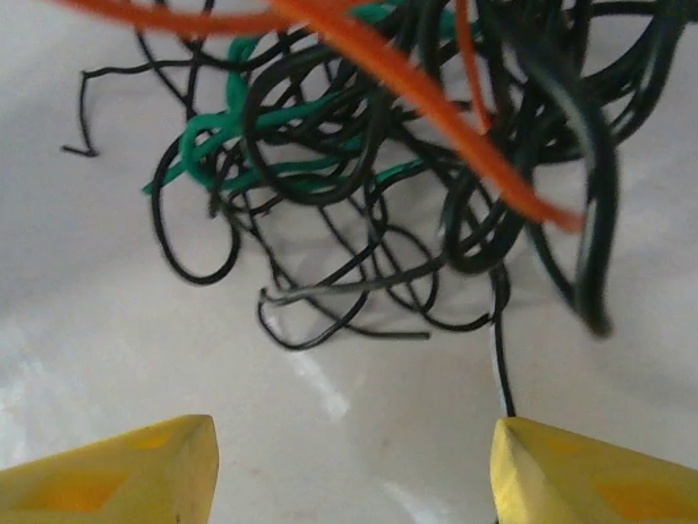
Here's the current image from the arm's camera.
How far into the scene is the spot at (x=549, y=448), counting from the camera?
7.8 cm
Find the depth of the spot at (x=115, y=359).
16.2 cm
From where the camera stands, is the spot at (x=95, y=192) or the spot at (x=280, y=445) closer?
The spot at (x=280, y=445)
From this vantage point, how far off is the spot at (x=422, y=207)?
12.8 cm
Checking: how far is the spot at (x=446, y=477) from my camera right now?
12.3 cm
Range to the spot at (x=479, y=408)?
12.1 cm
